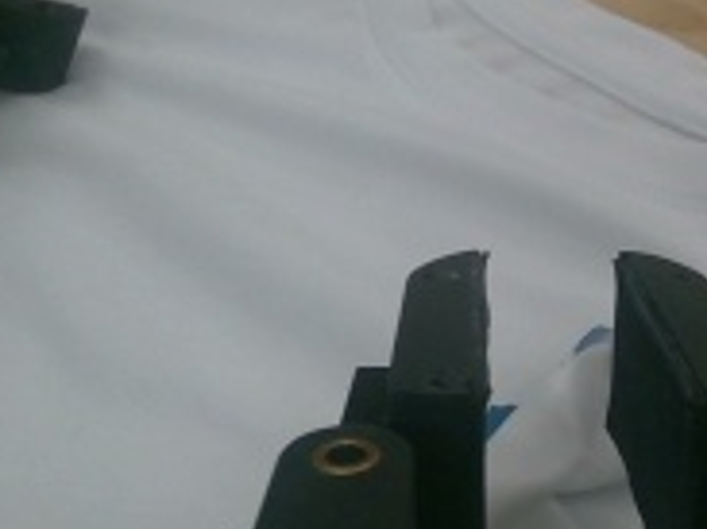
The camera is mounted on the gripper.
At what distance from the camera does the surface at [542, 241] appear? Tell me briefly.
Answer:
Close to 17.0 cm.
depth of the surface at [160, 422]
Tell me briefly.
Answer:
The camera is 16.8 cm from the surface at [160, 422].
From the camera, how far is the surface at [697, 418]? Tell me briefly.
Answer:
Its depth is about 7.0 cm.
What's the distance between the surface at [434, 453] and the surface at [160, 422]? Tell me briefly.
Answer:
They're about 10.5 cm apart.
Give me the depth of the surface at [434, 453]. Tell me briefly.
Answer:
About 7.4 cm from the camera.
I need to know: is the surface at [589, 434] over 7 cm from the camera?
Answer:
Yes.
What's the distance from my viewpoint to the surface at [21, 9]? Tell me briefly.
Answer:
Its depth is about 20.8 cm.
